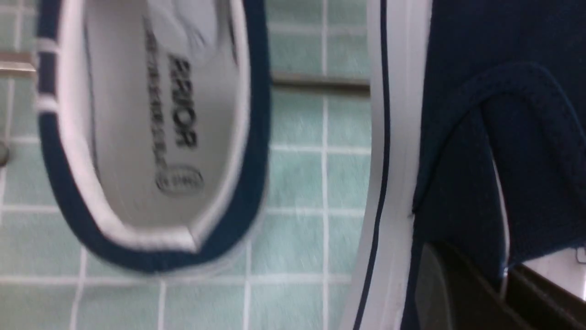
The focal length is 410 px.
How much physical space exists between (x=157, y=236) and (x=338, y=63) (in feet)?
0.675

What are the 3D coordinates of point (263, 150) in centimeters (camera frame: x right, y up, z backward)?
(-0.9, 0.6, -12.1)

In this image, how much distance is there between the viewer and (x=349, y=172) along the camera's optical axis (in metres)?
0.269

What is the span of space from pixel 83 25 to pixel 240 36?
48 millimetres

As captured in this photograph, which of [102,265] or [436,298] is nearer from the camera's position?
[436,298]

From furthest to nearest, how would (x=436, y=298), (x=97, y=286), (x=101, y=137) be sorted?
1. (x=97, y=286)
2. (x=101, y=137)
3. (x=436, y=298)

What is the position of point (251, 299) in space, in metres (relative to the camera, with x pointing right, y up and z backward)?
(-0.026, -0.078, -0.249)

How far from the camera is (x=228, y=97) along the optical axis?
0.162 metres

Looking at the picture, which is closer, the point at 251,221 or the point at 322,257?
the point at 251,221

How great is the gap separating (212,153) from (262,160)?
45 mm

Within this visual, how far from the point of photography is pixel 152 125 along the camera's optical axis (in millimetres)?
157

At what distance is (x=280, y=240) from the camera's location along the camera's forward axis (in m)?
0.257

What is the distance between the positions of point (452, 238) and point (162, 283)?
0.611ft

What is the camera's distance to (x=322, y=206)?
26.3cm

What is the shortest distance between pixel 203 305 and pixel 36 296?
93 mm

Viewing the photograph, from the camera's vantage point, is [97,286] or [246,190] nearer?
[246,190]

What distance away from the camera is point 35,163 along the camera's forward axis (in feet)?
0.805

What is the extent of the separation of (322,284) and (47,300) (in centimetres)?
15.8

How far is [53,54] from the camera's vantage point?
4.59 inches

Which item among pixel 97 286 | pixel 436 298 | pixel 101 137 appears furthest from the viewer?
pixel 97 286

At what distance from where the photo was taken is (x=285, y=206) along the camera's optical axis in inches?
10.25

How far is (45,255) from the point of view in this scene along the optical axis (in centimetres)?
23.9

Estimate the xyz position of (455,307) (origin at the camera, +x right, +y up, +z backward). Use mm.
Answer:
(33, -28, -85)
